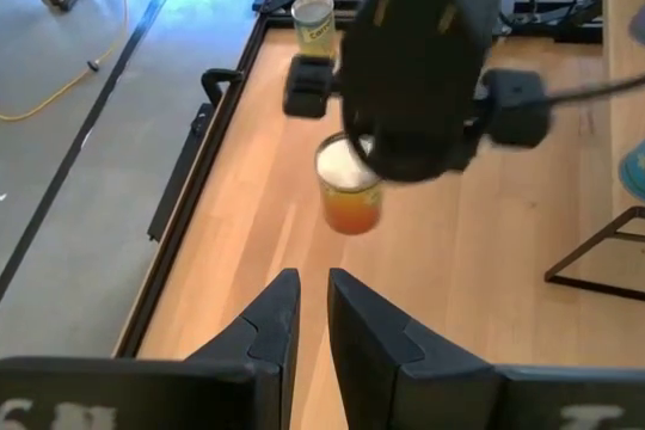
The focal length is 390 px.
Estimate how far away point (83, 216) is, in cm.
169.6
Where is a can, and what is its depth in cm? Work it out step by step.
Location: (318, 30)
Edge pixels: (295, 28), (335, 28)
Size in pixels = 335 - 295 = 40 px
True size ≈ 6.5 cm
Depth = focal length × true size / size in pixels = 390 × 6.5 / 40 = 63.4 cm
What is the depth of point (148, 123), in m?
1.869
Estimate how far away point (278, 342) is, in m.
0.064
